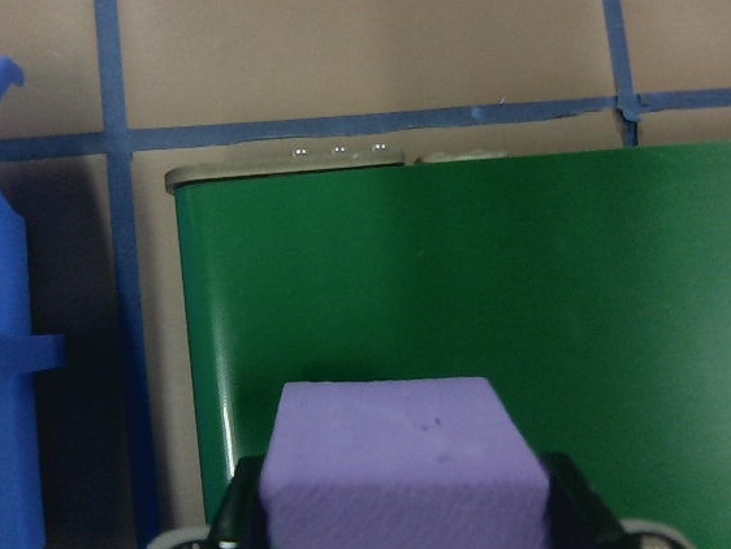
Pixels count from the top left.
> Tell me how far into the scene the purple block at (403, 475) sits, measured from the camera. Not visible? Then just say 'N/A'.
Around 5.2 inches.
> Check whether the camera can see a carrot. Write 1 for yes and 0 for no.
0
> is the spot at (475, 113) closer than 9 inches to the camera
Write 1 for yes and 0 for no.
0
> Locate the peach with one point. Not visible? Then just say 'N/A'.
N/A
